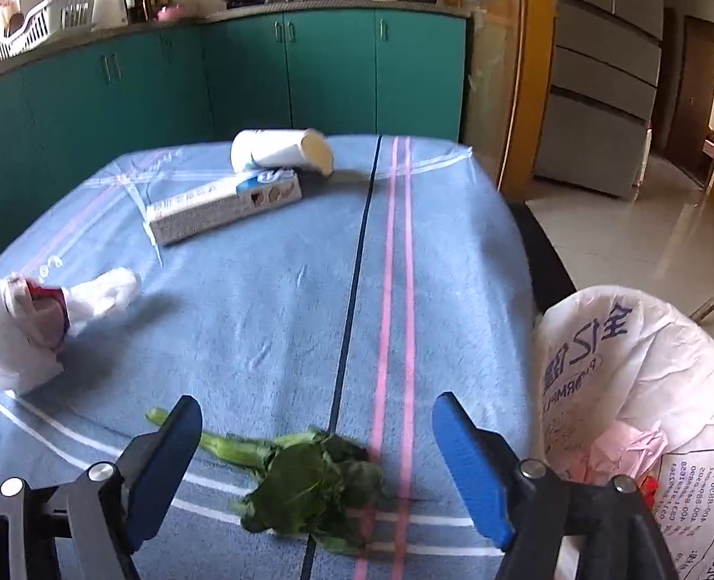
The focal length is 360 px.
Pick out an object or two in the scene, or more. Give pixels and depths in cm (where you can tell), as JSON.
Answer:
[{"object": "tipped paper cup", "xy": [281, 151], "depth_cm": 27.9}, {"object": "white sack", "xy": [636, 393]}, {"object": "leafy green stalk", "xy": [307, 479], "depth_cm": 11.1}, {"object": "carton", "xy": [224, 206], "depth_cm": 27.1}]

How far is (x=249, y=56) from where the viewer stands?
4.512ft

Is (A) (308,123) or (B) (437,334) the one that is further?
(A) (308,123)

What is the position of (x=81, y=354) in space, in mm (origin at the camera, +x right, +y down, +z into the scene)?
(-170, 39, 169)

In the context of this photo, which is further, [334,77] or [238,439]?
[334,77]

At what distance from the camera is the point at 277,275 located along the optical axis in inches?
8.98

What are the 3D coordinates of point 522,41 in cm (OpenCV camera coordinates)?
(52.7, -75.5, 79.7)

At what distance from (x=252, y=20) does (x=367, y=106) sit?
71.1 cm

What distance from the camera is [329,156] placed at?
32.8 centimetres

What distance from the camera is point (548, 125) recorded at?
1348 millimetres

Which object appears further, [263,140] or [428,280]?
[263,140]

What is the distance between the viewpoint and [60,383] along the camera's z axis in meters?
0.151

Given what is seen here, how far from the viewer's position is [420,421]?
0.154 m

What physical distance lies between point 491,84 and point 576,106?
52.1cm

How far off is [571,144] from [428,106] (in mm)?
732

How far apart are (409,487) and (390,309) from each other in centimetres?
10.4

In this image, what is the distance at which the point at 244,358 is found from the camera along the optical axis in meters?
0.177

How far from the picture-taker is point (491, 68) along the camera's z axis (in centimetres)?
112.5
